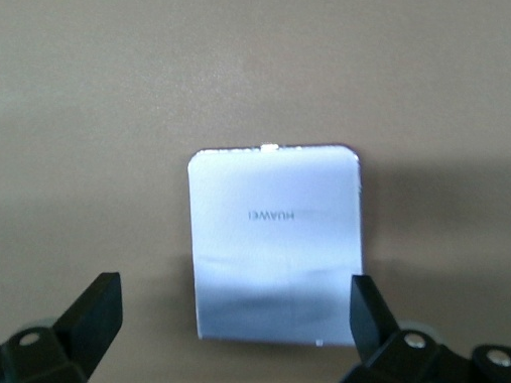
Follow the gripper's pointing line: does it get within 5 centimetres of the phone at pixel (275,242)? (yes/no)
Yes

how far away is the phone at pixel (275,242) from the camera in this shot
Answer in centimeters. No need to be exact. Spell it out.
Sixteen centimetres

